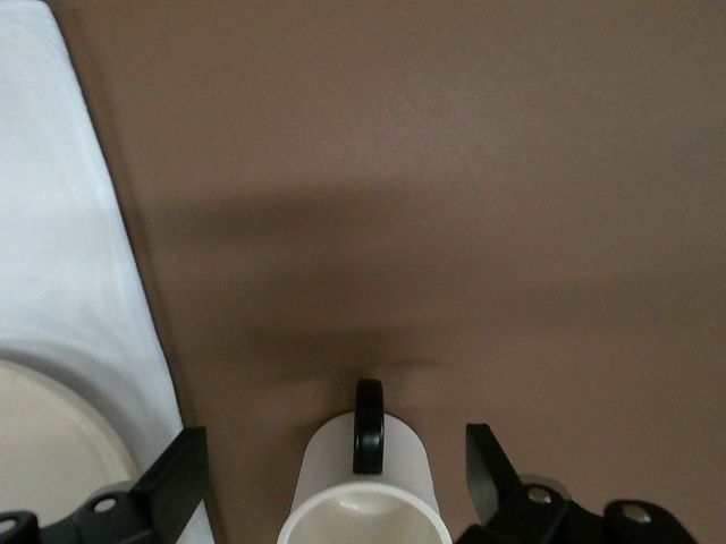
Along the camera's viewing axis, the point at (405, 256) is 11 inches out.
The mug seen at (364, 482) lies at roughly 9 inches from the camera.
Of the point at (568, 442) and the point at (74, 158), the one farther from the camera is the point at (568, 442).
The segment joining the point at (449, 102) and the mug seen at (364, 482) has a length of 9 inches.
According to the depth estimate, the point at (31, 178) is 11 inches from the camera.
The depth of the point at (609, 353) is 12 inches.
